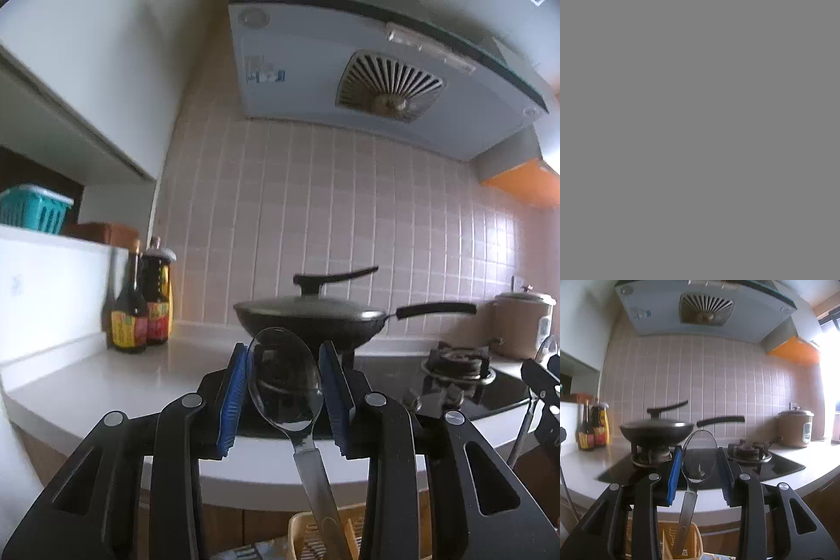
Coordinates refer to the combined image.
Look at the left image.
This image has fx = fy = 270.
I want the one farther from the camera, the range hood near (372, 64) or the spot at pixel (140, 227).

spot at pixel (140, 227)

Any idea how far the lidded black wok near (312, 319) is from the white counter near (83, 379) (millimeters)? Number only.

418

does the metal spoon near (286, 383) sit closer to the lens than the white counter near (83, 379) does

yes

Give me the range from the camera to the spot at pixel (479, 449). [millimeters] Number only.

46

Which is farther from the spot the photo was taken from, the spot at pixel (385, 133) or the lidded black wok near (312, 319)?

spot at pixel (385, 133)

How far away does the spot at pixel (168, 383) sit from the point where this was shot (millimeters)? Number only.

430

